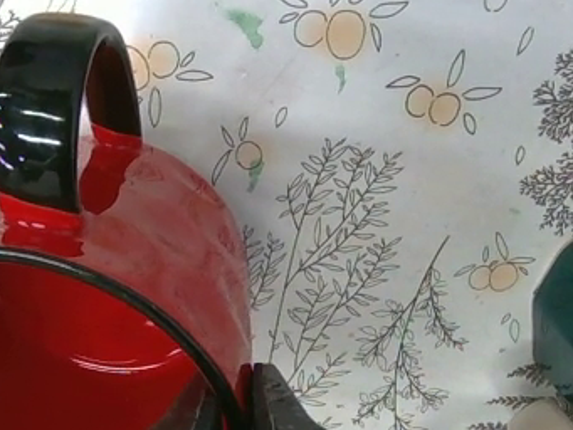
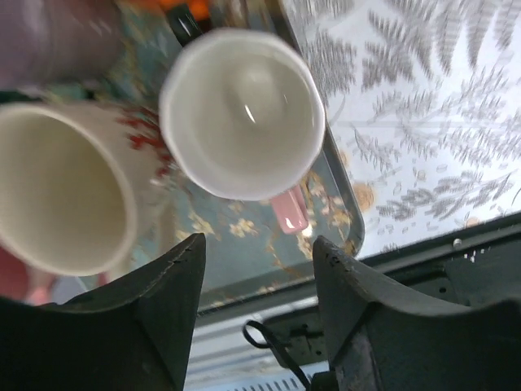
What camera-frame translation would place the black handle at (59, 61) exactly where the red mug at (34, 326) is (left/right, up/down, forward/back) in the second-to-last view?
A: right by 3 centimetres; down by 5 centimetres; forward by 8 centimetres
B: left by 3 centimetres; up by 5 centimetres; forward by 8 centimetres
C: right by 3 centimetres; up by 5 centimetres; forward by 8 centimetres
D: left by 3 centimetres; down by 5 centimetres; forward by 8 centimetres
D: left by 3 centimetres; down by 5 centimetres; forward by 8 centimetres
